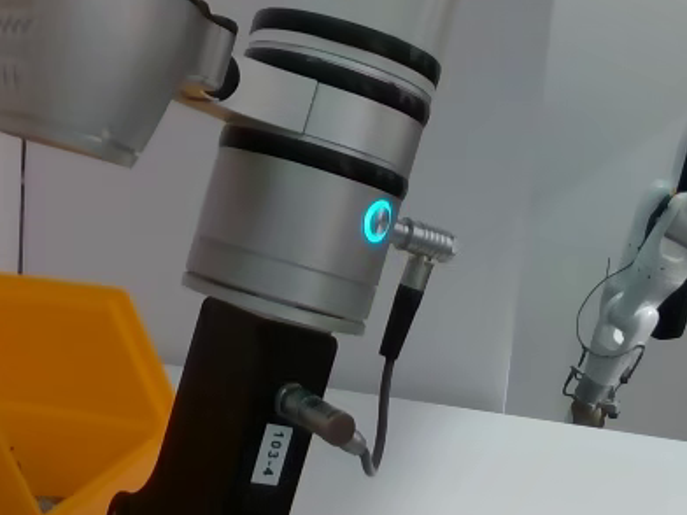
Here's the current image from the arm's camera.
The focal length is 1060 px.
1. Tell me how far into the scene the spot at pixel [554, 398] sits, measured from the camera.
That's 96.1 inches.
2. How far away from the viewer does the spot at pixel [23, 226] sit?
Maybe 34.1 inches.
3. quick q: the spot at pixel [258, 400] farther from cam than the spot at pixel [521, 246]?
Nope
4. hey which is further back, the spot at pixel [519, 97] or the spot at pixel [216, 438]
Looks like the spot at pixel [519, 97].
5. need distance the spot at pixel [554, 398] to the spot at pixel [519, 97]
The distance is about 69.3 inches.
